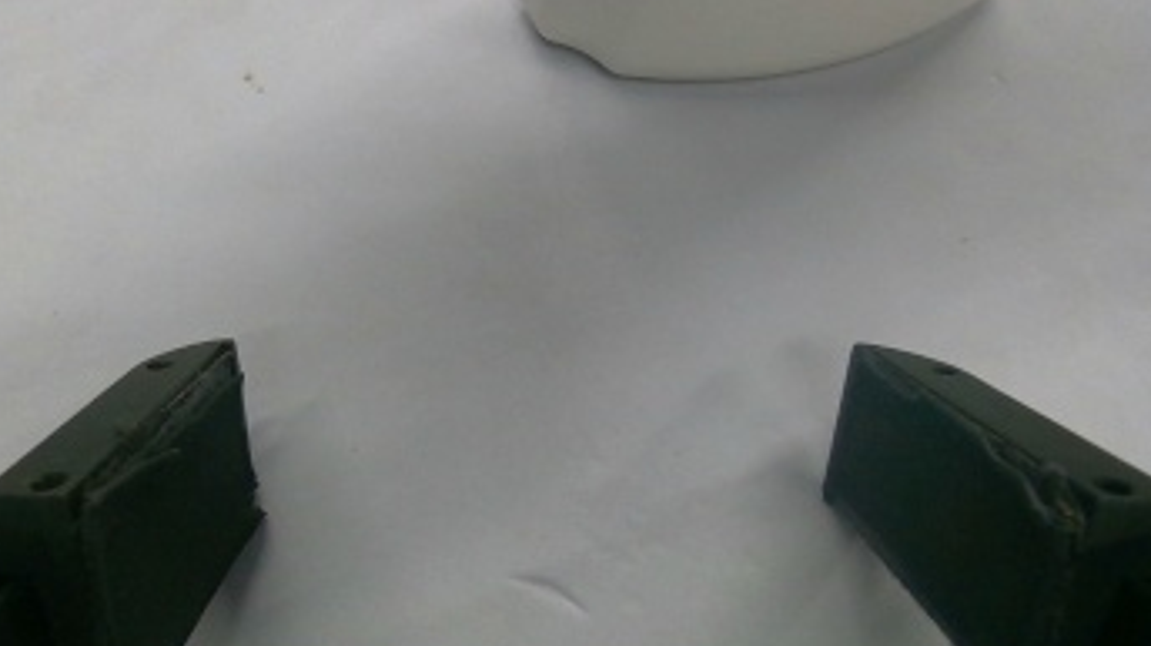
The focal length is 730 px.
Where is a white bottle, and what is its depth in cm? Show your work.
Position in the image: (664, 35)
Opposite edges: (543, 36), (911, 36)
Size in the image = 911 - 543 = 368 px
Real size ≈ 7.2 cm
Distance from the camera = focal length × real size / size in the image = 730 × 7.2 / 368 = 14.3 cm
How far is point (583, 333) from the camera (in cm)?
11.4
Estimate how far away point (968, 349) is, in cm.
11.3
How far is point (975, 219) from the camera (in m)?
0.124
